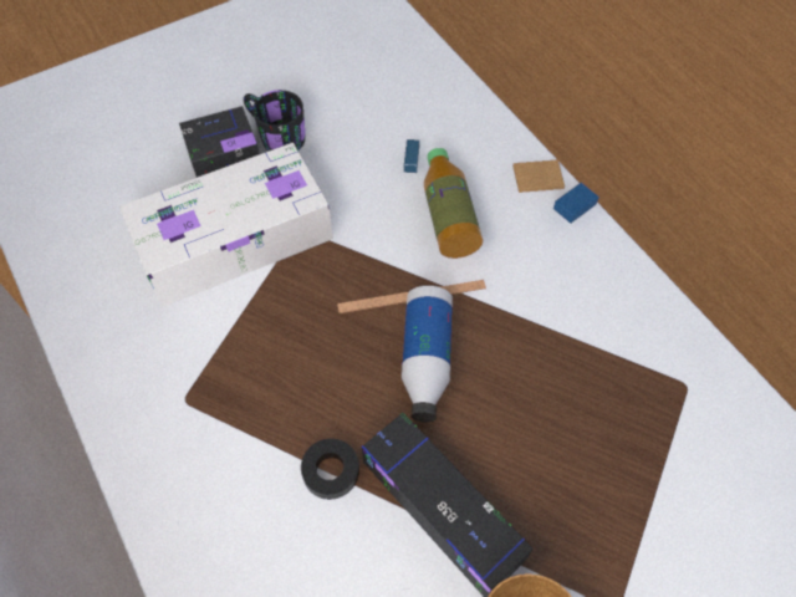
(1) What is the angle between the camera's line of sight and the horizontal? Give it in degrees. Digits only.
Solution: 59
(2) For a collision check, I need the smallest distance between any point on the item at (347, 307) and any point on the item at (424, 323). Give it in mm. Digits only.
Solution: 12
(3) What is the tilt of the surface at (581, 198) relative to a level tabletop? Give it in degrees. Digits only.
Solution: 1
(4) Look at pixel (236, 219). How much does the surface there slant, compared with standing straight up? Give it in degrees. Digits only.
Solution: 90
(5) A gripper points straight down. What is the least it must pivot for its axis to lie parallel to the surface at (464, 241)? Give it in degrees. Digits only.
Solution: 0
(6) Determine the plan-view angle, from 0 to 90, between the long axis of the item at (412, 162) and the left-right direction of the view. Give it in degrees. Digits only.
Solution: 85
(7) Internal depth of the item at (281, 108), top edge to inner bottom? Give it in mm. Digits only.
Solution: 62
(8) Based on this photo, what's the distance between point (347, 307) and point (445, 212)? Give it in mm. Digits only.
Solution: 182
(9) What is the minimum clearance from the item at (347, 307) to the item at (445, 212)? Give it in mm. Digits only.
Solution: 42
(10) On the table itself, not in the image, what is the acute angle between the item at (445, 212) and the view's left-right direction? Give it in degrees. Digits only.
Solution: 80
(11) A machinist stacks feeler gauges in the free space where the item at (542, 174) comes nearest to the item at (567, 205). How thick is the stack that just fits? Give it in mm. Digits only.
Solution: 15
